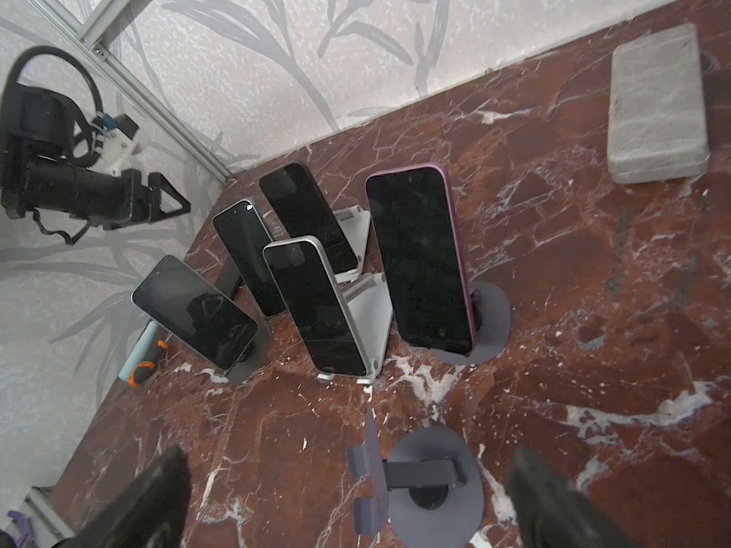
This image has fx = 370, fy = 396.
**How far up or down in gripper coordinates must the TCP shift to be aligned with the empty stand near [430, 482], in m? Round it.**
down: 0.18m

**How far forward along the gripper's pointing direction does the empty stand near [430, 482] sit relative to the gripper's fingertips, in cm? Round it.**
11cm

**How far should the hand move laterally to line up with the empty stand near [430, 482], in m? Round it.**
right: 0.06m

